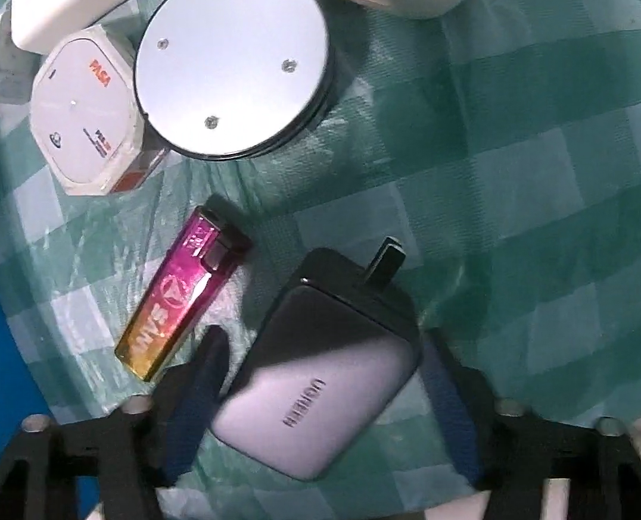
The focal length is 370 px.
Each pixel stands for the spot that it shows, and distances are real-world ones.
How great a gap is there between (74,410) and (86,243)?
0.328 ft

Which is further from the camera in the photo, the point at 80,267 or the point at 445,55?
the point at 80,267

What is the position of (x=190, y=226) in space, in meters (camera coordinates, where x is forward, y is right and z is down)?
(0.117, -0.043, -0.011)

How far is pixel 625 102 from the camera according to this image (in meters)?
0.089

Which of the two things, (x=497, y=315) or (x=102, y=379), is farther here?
(x=102, y=379)

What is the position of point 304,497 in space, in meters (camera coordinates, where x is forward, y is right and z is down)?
(0.142, -0.007, 0.109)

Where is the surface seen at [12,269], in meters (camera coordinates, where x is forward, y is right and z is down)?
(0.137, -0.155, 0.007)

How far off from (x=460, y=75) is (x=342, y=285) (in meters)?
0.076

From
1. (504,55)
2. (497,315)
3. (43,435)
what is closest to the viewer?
(43,435)

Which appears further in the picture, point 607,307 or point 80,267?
point 80,267

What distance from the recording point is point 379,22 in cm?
9.9

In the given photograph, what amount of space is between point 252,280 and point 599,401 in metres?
0.151

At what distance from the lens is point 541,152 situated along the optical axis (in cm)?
10.1

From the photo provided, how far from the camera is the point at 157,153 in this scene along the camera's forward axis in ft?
0.369

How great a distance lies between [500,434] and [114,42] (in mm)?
162

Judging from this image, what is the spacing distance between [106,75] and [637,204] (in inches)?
7.69

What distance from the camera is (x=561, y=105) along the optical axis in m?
0.096

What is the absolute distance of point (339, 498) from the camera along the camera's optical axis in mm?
140

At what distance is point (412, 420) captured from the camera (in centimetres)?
12.6

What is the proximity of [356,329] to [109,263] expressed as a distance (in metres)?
0.100

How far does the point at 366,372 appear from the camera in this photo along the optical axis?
9.2 centimetres

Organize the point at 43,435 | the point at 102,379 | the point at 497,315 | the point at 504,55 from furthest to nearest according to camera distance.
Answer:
the point at 102,379, the point at 497,315, the point at 504,55, the point at 43,435

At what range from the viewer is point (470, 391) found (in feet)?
0.264
